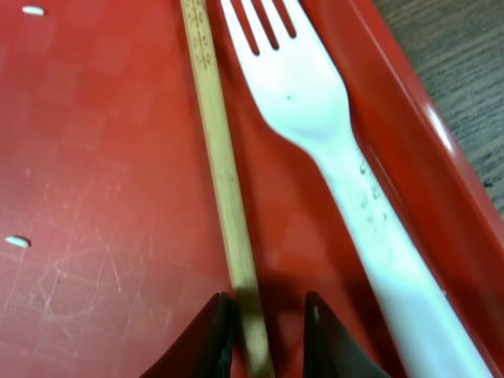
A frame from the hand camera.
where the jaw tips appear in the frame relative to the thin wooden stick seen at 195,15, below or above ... Below
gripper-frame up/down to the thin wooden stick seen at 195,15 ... Up: 7cm
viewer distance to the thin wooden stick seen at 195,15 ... 10cm
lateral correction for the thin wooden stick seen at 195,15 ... Left
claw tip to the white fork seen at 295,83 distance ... 7cm
